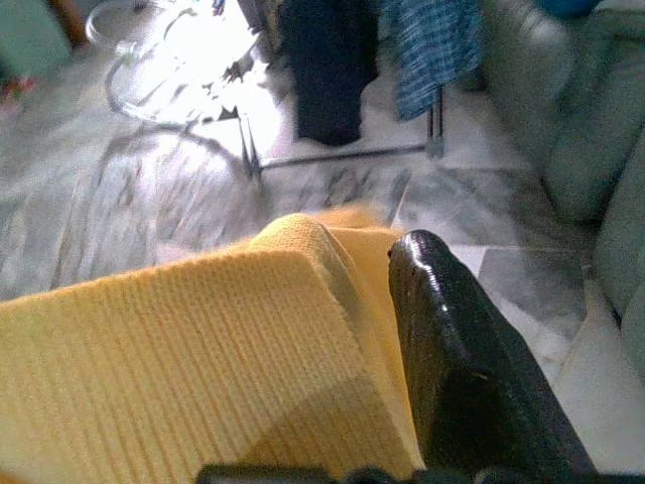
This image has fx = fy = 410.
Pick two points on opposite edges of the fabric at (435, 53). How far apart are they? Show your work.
Real span ≈ 13.8 cm
Edges: (398, 59), (480, 47)
Span in the image = sqrt((480 - 398)^2 + (59 - 47)^2) = 83 px
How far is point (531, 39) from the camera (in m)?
0.924
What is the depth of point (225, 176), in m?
1.301
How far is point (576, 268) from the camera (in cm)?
94.6
